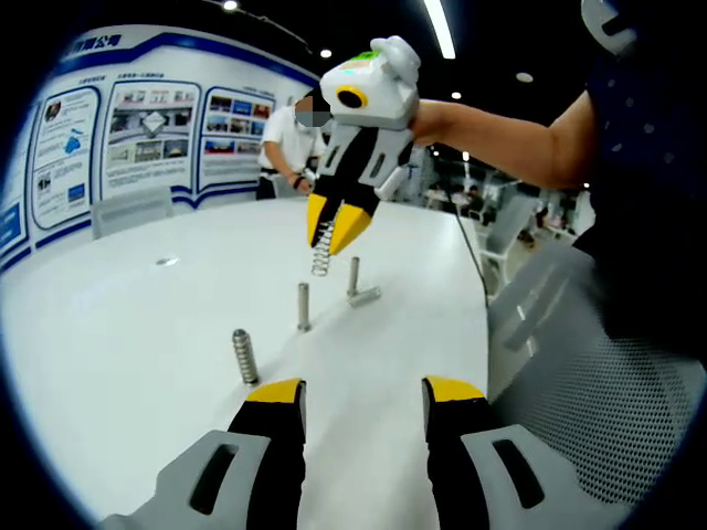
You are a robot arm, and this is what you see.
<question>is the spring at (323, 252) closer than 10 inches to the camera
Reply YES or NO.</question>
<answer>YES</answer>
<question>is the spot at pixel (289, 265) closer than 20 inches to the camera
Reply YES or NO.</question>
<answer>YES</answer>
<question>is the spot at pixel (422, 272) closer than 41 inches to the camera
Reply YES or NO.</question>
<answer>YES</answer>
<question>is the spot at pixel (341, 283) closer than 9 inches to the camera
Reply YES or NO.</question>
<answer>NO</answer>
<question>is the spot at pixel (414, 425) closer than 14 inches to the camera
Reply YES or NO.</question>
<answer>YES</answer>
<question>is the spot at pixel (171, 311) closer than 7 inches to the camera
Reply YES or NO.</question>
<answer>NO</answer>
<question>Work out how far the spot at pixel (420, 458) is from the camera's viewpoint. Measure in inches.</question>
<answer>5.1 inches</answer>
